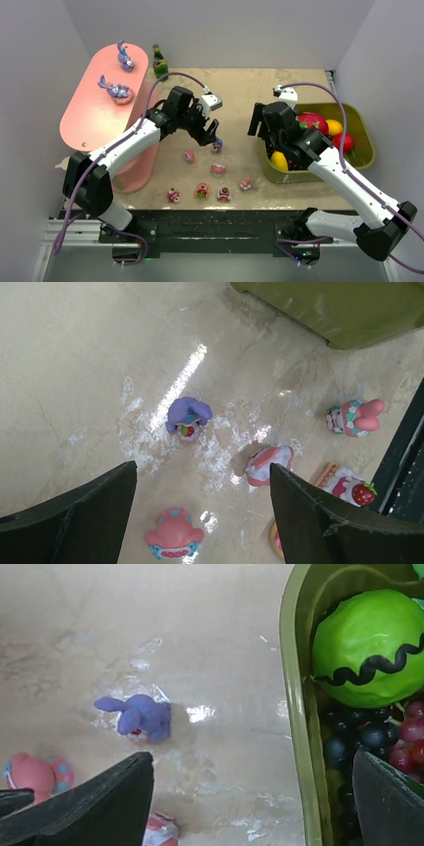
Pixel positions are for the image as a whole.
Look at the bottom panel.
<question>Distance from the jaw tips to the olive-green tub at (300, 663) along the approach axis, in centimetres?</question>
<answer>It's 9 centimetres.</answer>
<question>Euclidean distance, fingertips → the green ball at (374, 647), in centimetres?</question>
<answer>Distance is 14 centimetres.</answer>
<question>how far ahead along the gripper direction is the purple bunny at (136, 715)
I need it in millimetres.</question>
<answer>The purple bunny at (136, 715) is 135 millimetres ahead.</answer>
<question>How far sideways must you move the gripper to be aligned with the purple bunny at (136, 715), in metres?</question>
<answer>About 0.10 metres to the left, I think.</answer>
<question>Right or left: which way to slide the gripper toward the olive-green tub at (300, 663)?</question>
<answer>Right, no doubt.</answer>
